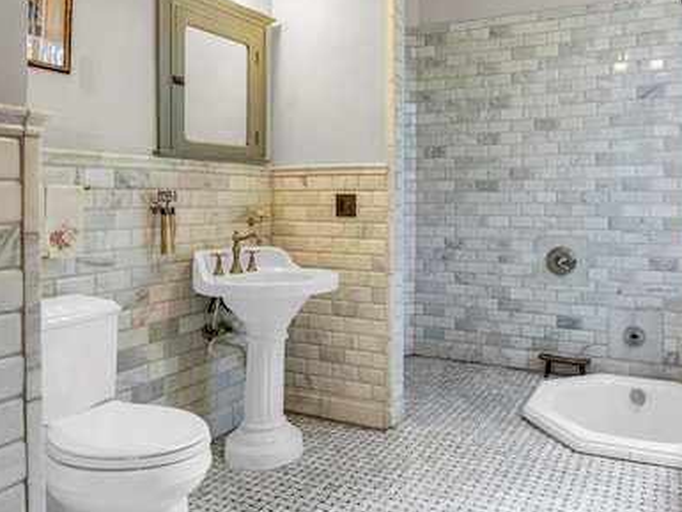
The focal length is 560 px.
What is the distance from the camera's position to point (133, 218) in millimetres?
2470

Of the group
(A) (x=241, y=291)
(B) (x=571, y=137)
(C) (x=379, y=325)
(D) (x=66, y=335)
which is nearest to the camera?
(D) (x=66, y=335)

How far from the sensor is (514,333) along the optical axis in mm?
3766

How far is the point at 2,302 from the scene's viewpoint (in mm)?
1152

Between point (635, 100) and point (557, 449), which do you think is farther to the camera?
point (635, 100)

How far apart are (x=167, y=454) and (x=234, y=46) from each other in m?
2.02

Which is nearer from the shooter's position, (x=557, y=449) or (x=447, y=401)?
(x=557, y=449)

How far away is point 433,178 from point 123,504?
9.63 ft

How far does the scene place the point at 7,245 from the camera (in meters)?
1.15

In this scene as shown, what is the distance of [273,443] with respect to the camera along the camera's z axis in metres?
2.64

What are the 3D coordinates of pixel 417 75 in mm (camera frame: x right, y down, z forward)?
(567, -1332, 4023)

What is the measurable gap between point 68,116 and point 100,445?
1.22 meters

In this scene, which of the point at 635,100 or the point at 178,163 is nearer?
the point at 178,163

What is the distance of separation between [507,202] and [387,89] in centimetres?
140

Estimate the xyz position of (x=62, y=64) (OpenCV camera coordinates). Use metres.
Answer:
(-1.01, -0.71, 2.19)

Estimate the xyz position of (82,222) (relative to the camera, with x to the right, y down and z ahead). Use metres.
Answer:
(-0.94, -0.13, 2.25)

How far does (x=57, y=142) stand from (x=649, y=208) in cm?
310

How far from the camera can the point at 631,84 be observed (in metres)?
3.21

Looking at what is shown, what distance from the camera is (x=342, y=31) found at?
2.89m

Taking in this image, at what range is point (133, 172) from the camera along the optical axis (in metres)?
2.45

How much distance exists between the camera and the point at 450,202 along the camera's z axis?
3958 mm

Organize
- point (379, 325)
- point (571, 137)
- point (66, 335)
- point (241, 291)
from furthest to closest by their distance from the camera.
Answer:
point (571, 137) → point (379, 325) → point (241, 291) → point (66, 335)

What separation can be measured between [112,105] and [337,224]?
1170mm
